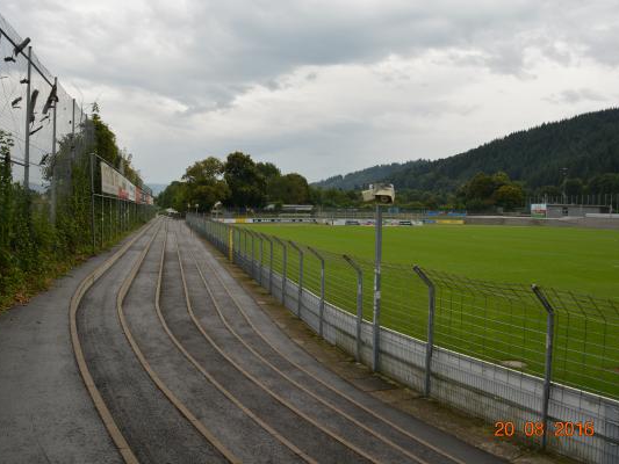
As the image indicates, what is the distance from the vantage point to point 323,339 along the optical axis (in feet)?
36.5

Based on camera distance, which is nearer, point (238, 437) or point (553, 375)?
point (238, 437)

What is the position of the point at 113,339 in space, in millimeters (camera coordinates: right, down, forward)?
(-3669, 2010, 10005)

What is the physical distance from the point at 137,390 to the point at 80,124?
71.8 feet

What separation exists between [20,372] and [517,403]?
6762mm

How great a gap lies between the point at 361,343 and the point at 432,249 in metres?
24.5

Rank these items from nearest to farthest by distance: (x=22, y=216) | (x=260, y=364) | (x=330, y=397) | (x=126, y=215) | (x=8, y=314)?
1. (x=330, y=397)
2. (x=260, y=364)
3. (x=8, y=314)
4. (x=22, y=216)
5. (x=126, y=215)

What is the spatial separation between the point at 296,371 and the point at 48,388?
3643 millimetres

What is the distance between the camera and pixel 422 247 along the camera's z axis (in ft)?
114

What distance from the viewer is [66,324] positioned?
10.8 m

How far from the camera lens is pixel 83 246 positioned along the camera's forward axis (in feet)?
78.6

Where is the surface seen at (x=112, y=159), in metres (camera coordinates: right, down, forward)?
(-14.86, -5.46, 40.27)

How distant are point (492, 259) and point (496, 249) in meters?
6.31

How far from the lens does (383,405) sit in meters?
7.33

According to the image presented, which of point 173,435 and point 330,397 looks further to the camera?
point 330,397

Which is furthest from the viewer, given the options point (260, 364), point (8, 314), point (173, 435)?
point (8, 314)

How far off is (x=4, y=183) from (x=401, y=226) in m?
68.4

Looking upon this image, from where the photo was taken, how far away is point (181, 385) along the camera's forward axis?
7674 millimetres

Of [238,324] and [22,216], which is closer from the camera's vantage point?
[238,324]

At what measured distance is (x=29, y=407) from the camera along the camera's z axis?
6.50 metres

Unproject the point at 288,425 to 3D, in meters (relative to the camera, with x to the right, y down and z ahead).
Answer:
(-0.25, 2.33, 6.42)

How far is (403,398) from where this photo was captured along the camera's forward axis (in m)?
7.60

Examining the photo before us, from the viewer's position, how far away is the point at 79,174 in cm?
2415
